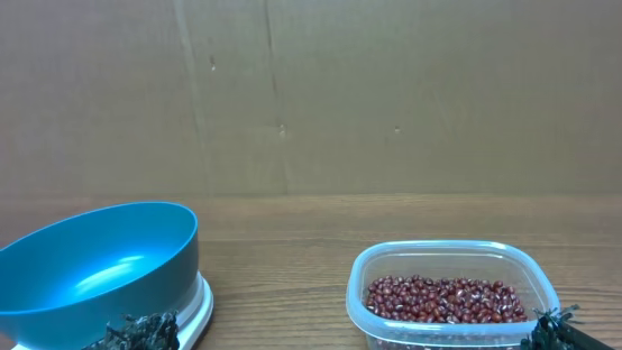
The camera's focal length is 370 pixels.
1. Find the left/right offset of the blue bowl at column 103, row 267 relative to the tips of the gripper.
26.2cm left
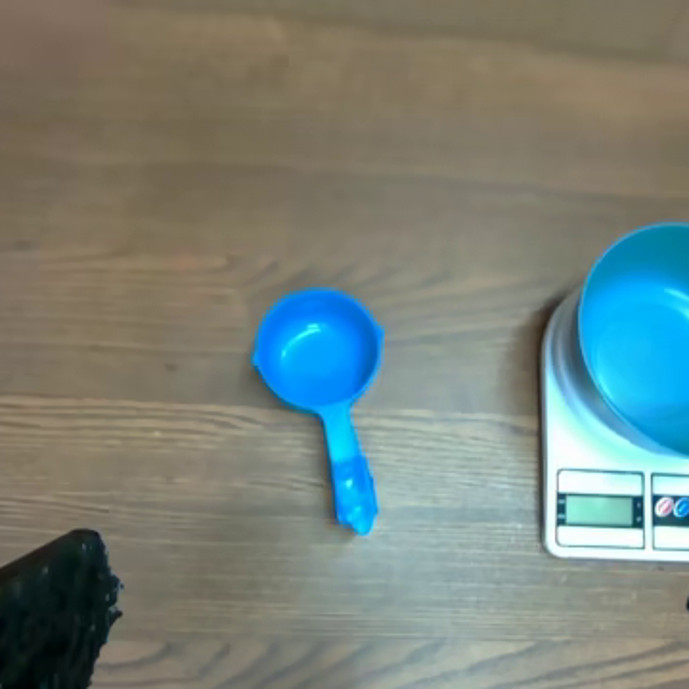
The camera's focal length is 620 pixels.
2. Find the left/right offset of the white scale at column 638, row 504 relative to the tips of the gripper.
16.4cm right
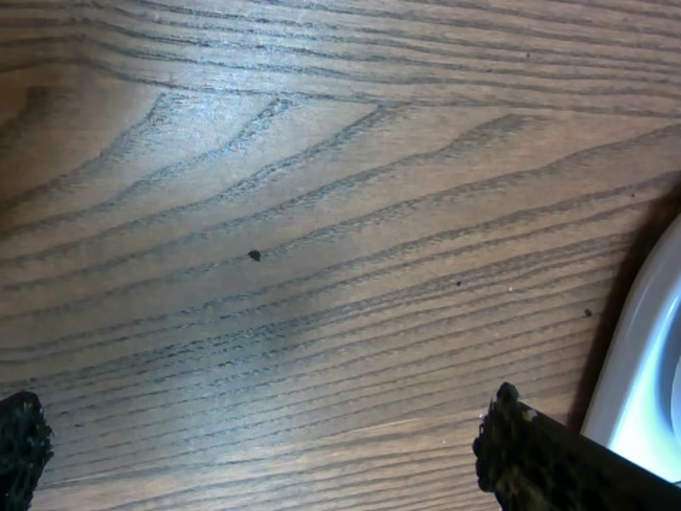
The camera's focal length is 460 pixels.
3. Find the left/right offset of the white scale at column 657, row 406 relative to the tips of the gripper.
16.9cm right
